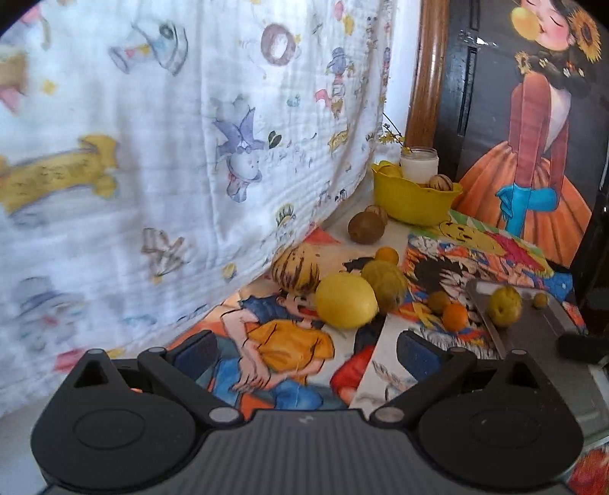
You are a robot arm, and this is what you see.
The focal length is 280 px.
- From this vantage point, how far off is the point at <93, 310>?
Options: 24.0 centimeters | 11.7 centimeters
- 11.7 centimeters
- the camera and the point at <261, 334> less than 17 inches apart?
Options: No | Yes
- Yes
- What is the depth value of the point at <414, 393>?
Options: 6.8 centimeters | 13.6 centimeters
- 6.8 centimeters
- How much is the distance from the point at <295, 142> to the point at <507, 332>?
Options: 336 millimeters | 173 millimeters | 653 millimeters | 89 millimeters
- 336 millimeters
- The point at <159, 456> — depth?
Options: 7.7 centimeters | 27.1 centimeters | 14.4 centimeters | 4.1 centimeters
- 4.1 centimeters
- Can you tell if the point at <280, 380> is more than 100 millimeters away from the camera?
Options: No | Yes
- Yes
